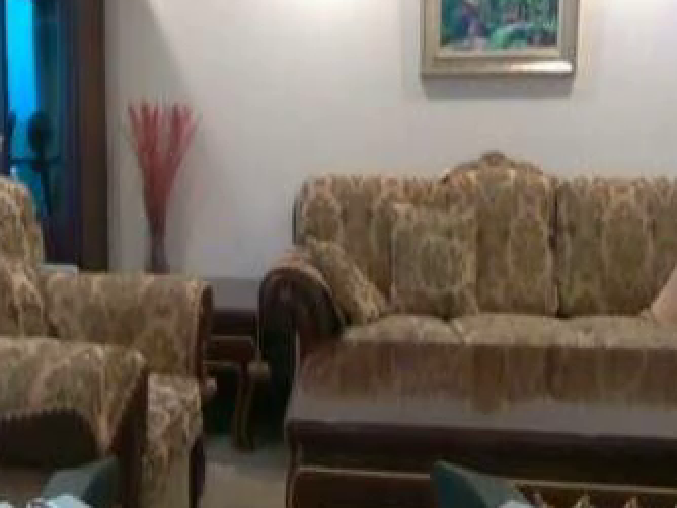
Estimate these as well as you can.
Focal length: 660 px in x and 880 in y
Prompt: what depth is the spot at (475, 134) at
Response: 3.67 metres

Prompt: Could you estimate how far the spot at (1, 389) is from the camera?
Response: 1.36 metres

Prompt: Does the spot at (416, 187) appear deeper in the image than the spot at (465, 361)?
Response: yes

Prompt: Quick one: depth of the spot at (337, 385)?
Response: 1.96 metres

